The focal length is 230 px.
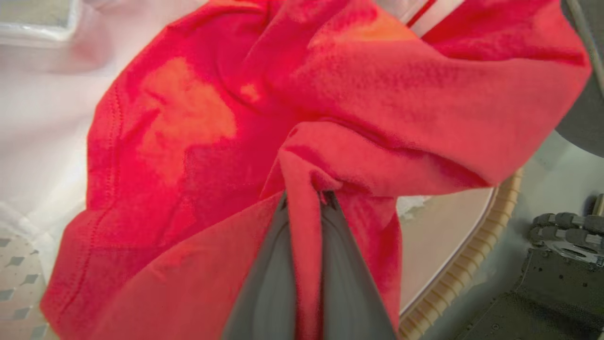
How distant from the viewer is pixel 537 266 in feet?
1.042

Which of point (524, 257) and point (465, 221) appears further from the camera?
point (524, 257)

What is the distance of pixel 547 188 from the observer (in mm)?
369

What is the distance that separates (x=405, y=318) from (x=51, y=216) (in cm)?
21.6

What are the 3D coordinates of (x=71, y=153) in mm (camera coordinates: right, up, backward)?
(-141, 4, -133)

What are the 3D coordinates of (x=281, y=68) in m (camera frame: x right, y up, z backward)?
(-0.013, 0.054, -0.133)

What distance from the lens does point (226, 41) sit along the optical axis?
149 millimetres

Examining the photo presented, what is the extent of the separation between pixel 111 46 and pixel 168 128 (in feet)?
0.169

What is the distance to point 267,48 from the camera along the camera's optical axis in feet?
0.449

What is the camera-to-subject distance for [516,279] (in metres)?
0.337

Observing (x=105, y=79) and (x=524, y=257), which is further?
(x=524, y=257)

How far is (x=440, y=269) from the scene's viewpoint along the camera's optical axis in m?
0.129

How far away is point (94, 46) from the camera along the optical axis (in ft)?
0.369

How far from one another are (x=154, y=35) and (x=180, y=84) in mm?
31

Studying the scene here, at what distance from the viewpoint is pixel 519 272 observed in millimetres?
341

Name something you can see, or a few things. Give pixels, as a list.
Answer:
- red clothing (378, 94)

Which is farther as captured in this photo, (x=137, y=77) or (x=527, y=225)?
(x=527, y=225)

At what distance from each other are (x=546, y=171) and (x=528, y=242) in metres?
0.123
